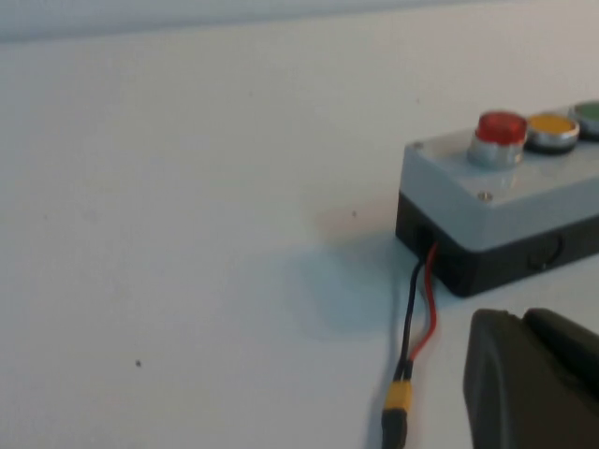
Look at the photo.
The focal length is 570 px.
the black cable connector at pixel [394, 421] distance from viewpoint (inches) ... 9.6
